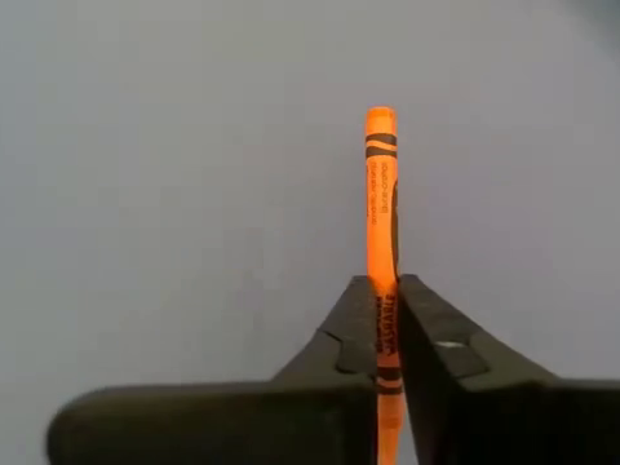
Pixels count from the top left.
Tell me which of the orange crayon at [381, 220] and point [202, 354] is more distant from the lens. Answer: Point [202, 354]
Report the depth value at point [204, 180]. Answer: 14.8 centimeters
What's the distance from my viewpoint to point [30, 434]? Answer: 12.9 centimeters
